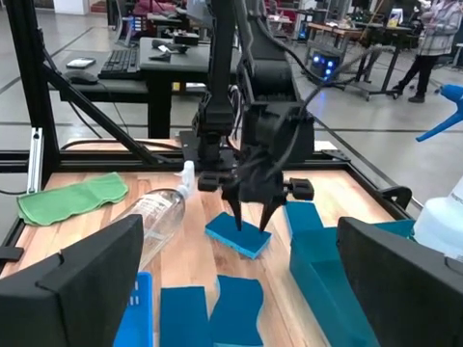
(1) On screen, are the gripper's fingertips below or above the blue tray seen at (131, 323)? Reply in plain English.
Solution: In the image, the gripper's fingertips are above the blue tray seen at (131, 323).
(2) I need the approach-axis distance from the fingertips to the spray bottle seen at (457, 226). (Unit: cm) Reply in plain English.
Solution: The forward distance from the fingertips along the tool axis to the spray bottle seen at (457, 226) is 25.0 centimeters.
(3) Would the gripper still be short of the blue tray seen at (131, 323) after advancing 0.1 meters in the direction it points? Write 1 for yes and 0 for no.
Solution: 1
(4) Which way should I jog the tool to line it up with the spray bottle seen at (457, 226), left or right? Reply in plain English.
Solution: Compared with the jaws, the spray bottle seen at (457, 226) is off to the right.
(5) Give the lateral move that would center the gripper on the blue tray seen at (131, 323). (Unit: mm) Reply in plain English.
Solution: Laterally, the blue tray seen at (131, 323) lies away from the gripper tips by 113 millimeters to the left.
